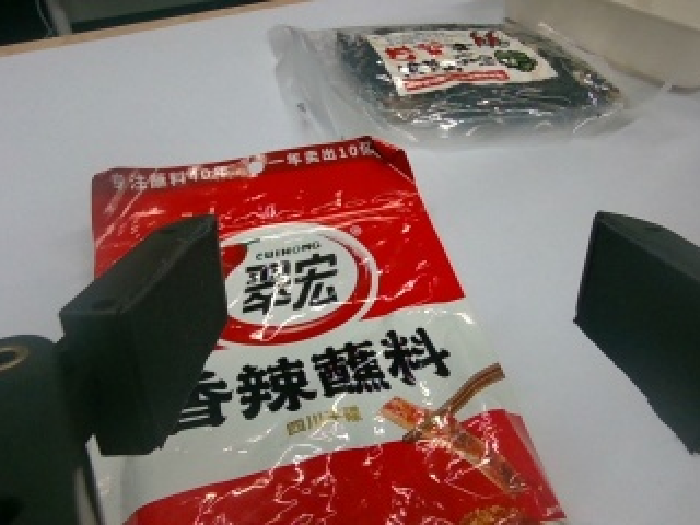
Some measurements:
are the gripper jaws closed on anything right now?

No, the jaws are open with nothing clamped between them.

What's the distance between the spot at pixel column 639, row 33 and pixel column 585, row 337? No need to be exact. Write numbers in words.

Thirteen inches.

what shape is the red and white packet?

It's a flat rectangle.

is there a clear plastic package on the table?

Yes, there's a clear plastic package with dark contents toward the back.

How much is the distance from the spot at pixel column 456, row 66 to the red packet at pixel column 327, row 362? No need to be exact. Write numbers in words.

Ten inches.

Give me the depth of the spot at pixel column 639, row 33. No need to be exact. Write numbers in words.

Fifteen inches.

